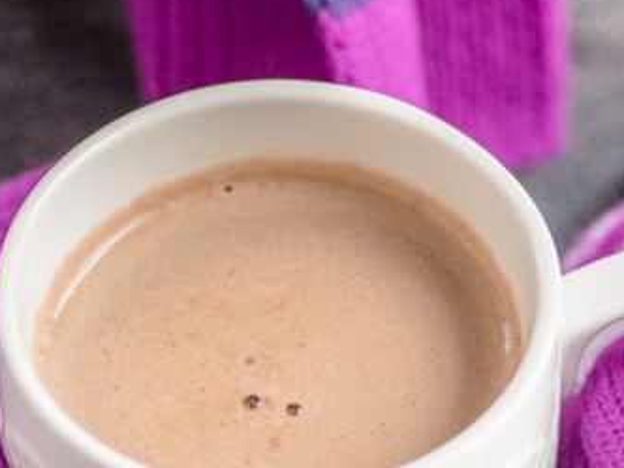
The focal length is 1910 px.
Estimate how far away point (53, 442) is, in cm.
29.0
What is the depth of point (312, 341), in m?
0.33
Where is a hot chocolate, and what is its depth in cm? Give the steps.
Pixel: (277, 327)
Edge pixels: (36, 335), (514, 316)
Apparent size = sqrt((514 - 36)**2 + (335 - 316)**2) = 478 px
True size ~ 8.3 cm
Distance = focal length * true size / apparent size = 1910 * 8.3 / 478 = 33.2 cm
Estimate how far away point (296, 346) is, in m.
0.32
